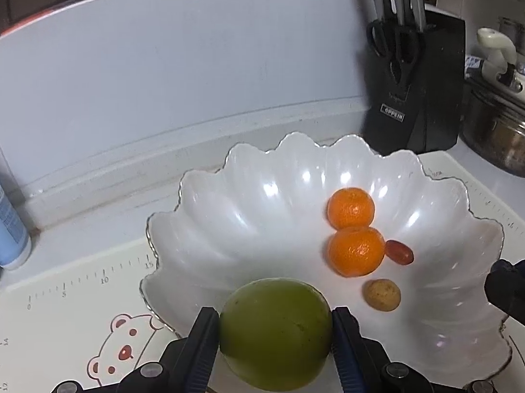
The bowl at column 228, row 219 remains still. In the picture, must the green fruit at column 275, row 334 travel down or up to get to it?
up
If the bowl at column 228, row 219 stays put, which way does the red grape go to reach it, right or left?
left
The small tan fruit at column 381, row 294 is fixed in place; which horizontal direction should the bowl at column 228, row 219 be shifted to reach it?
right
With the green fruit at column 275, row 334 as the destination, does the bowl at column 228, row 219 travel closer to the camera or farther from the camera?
closer
